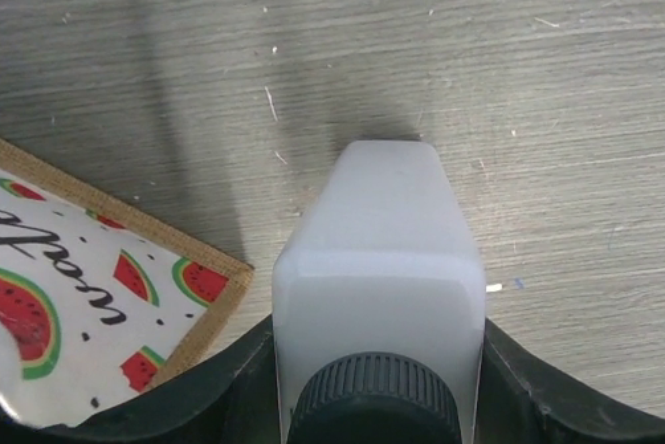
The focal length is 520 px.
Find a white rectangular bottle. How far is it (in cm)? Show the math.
Pixel: (378, 256)
Opposite edges: (273, 334), (482, 334)
Size in pixels = 482 − 273 = 209 px
Actual size ≈ 4.6 cm
Distance from the camera = focal length × actual size ÷ size in pixels = 520 × 4.6 ÷ 209 = 11.4 cm
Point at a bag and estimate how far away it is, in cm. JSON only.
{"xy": [62, 281], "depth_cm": 18.7}
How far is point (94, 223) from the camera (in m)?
0.244
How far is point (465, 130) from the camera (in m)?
0.264
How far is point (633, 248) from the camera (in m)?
0.295
